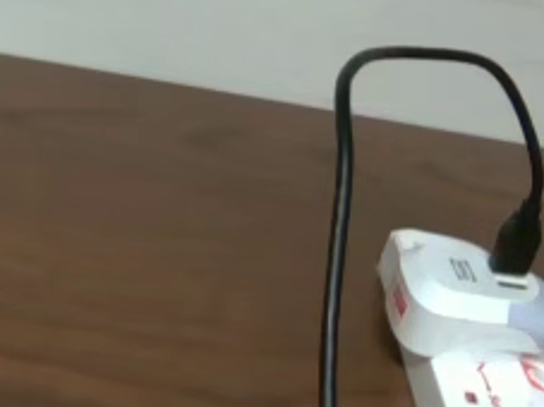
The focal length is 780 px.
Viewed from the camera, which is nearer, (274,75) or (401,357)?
(401,357)

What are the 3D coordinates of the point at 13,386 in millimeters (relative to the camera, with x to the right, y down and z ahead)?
(-108, 76, 313)

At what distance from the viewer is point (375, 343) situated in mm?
395

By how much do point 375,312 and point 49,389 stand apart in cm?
17.7

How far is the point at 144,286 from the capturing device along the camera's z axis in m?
0.389

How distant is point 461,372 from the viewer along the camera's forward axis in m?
0.352

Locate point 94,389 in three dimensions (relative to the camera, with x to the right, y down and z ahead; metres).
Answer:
(-0.075, 0.078, 0.323)

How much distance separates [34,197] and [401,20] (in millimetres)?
314

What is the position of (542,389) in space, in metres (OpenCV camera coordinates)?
(0.114, 0.080, 0.358)

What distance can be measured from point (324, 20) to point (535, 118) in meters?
0.186

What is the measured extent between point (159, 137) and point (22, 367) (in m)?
0.240

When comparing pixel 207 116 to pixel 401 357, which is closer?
pixel 401 357

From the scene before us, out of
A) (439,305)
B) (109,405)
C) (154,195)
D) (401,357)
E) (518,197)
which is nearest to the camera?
(109,405)

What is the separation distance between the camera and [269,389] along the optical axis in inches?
13.75

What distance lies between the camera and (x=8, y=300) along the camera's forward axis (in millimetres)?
355

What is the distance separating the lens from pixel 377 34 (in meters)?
0.605

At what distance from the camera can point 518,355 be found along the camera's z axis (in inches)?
14.52

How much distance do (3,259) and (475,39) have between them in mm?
397

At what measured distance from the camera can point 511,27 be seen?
0.606 metres

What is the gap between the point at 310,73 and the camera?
2.028 ft

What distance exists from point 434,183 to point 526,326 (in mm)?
215

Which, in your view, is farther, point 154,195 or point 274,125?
point 274,125

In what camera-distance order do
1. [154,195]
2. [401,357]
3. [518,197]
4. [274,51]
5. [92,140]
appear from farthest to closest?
[274,51] → [518,197] → [92,140] → [154,195] → [401,357]
